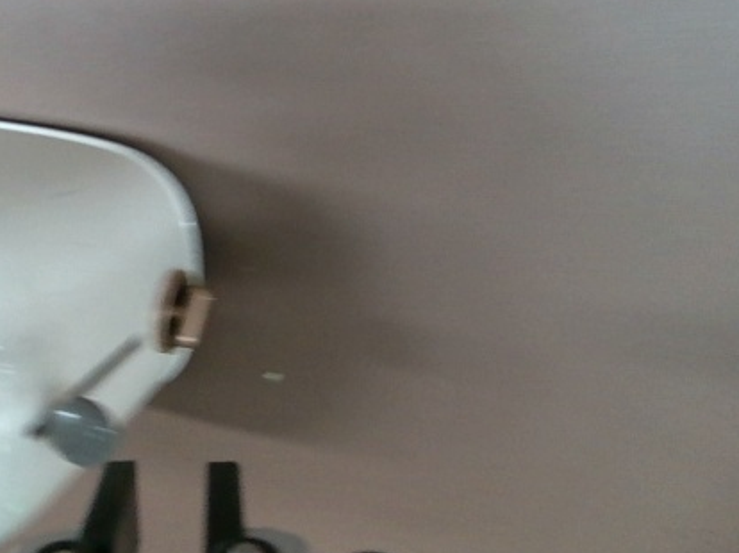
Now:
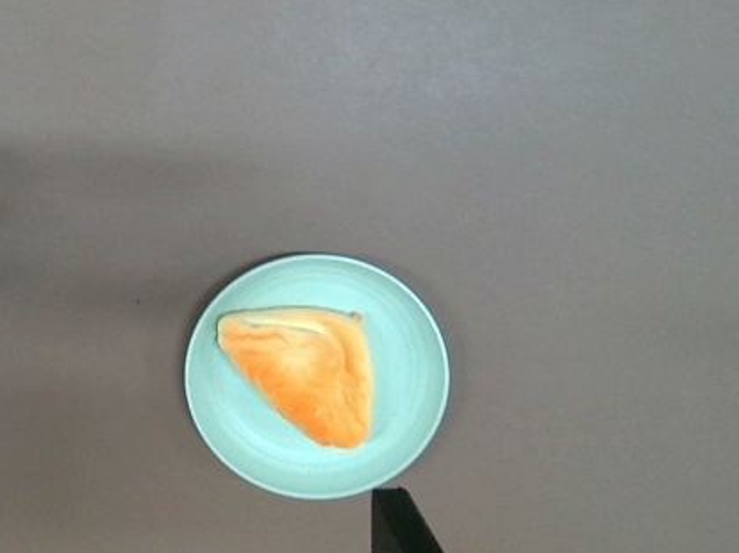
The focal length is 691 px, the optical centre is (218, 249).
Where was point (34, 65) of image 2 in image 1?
[550, 117]
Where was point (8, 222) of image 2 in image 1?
[451, 371]
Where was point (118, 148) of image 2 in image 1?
[699, 279]
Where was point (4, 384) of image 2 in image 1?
out of view
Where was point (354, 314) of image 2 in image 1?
out of view
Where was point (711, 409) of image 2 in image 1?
out of view
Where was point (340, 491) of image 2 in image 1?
out of view
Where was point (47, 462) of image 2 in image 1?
out of view
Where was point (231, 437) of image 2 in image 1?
out of view
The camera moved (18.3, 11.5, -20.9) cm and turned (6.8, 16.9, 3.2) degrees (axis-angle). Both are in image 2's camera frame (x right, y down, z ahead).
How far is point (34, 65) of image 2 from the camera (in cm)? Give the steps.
Match in image 1: (550, 117)
Lens distortion: small
Corrected for the turn = (550, 117) rotated by (-6.8, -16.9, -3.2) degrees = (317, 198)
Parallax in x = 317 - 34 = 283 px
Pixels from centre = 317 - 218 = 99 px
Depth = (focal length × move right - pixels from centre × move ahead) / parallax = (691 × 18.3 - 99 × (-20.9)) / 283 = (12645.3 - (-2069.1)) / 283 = 14714.4 / 283 = 52.0 cm
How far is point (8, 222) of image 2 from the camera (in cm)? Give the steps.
Match in image 1: (451, 371)
Lens distortion: small
Corrected for the turn = (451, 371) rotated by (-6.8, -16.9, -3.2) degrees = (250, 442)
Parallax in x = 250 - 8 = 242 px
Pixels from centre = 250 - 218 = 32 px
Depth = (focal length × move right - pixels from centre × move ahead) / parallax = (691 × 18.3 - 32 × (-20.9)) / 242 = (12645.3 - (-668.8)) / 242 = 13314.1 / 242 = 55.0 cm
